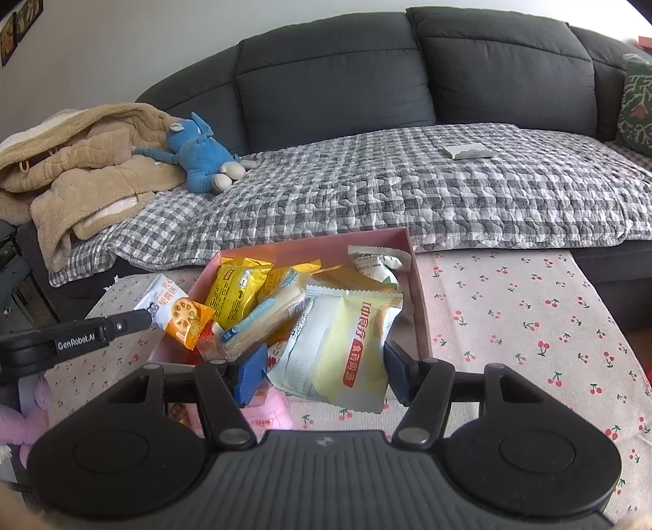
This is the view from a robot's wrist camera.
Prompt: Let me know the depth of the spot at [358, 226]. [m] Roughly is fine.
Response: 0.39 meters

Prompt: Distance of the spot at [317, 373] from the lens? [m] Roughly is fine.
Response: 0.13 meters

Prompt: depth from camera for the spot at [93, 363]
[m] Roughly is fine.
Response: 0.33 meters

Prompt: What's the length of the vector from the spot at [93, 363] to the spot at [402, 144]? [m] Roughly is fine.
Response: 0.69 meters

